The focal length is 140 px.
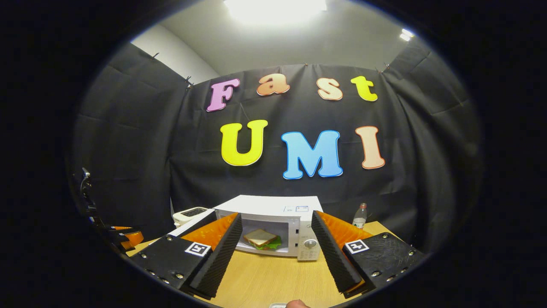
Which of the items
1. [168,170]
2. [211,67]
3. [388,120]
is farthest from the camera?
[211,67]

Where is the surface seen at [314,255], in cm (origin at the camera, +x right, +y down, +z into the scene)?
(13.6, 38.7, 34.5)

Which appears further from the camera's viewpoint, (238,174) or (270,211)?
(238,174)

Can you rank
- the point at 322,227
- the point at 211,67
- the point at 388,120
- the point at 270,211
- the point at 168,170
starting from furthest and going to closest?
1. the point at 211,67
2. the point at 168,170
3. the point at 388,120
4. the point at 270,211
5. the point at 322,227

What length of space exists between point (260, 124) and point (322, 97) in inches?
18.00

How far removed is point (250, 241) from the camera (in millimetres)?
441

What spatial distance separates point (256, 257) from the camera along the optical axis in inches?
15.62

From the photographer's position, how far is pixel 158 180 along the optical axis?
2.573ft

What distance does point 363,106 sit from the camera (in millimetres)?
733

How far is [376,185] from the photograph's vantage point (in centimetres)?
64.7

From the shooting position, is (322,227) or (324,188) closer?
(322,227)

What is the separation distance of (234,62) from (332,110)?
214.3cm

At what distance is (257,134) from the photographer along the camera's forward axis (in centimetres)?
82.2

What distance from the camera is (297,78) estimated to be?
2.797ft

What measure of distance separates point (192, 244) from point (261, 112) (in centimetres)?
87.9

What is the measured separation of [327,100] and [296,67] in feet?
1.410

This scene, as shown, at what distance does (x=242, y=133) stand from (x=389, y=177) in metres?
0.991

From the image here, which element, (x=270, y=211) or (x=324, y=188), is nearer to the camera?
(x=270, y=211)

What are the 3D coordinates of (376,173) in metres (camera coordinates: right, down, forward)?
(0.603, 0.113, 0.660)

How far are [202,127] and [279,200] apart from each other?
0.794 m

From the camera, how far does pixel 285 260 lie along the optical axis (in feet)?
1.241

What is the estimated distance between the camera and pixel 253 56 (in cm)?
169.3

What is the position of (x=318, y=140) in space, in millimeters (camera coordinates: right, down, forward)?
(249, -106, 761)
